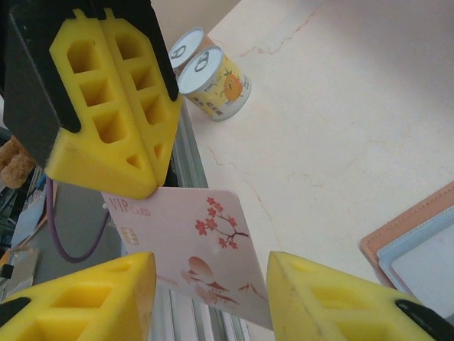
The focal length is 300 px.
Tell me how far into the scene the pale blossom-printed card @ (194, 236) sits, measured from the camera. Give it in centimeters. 10.7
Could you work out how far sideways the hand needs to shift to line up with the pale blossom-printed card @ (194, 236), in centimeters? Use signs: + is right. -0.6
